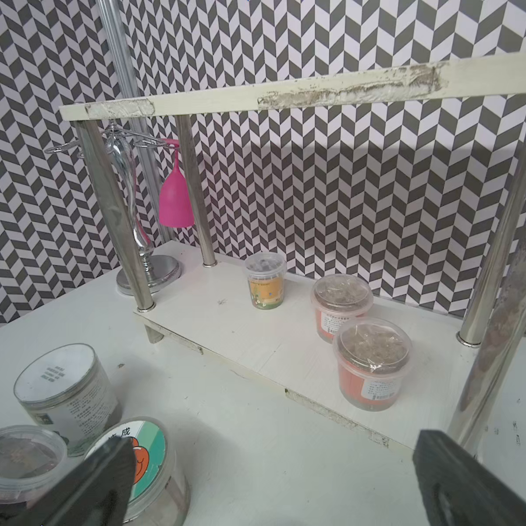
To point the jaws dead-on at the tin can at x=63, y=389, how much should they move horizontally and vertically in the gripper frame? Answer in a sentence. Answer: The sideways and vertical offset from the gripper's axis to the tin can at x=63, y=389 is 21.8 cm left and 16.3 cm down.
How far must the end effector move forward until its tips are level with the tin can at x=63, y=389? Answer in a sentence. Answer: To be level with the tin can at x=63, y=389, the gripper must still advance 17.3 cm.
